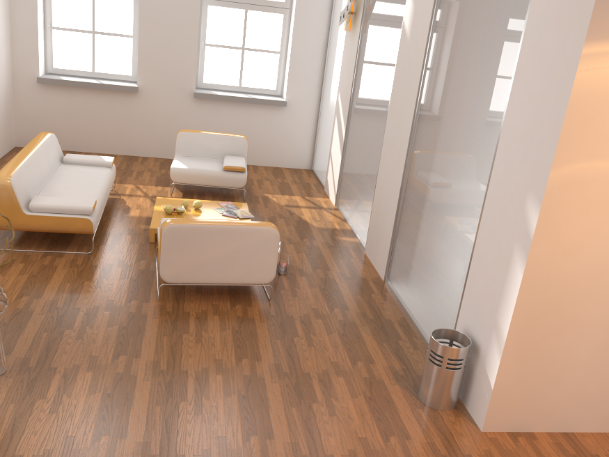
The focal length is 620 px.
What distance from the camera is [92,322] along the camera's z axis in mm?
4350

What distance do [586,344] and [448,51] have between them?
2299 millimetres

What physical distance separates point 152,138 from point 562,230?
6.78m

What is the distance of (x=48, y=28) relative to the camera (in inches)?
333

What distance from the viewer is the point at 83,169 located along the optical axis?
6679 mm

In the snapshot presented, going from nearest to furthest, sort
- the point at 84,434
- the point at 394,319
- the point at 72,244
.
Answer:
the point at 84,434 → the point at 394,319 → the point at 72,244

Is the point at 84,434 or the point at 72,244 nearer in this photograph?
the point at 84,434

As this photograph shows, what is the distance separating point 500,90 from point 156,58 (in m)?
5.97

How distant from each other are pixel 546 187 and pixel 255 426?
205 cm

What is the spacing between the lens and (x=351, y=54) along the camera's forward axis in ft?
24.3

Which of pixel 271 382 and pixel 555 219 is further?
pixel 271 382

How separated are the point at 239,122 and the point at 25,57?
9.87 ft

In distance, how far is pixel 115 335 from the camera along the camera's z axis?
13.9 feet

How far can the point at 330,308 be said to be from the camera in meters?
5.03

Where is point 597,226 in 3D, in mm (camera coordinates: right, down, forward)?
(1571, -13, 3344)

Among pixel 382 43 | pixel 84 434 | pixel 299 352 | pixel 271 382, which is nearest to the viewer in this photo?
pixel 84 434

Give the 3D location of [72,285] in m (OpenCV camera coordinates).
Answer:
(-1.84, 0.46, 4.85)

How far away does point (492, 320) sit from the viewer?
3673mm

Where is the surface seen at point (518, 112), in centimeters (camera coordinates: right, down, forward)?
(121, -66, 353)

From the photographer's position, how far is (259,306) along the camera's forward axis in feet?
16.1

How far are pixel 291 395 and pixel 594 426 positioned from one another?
1883 millimetres

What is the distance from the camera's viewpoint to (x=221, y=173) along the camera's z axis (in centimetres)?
736

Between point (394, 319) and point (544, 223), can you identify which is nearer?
point (544, 223)
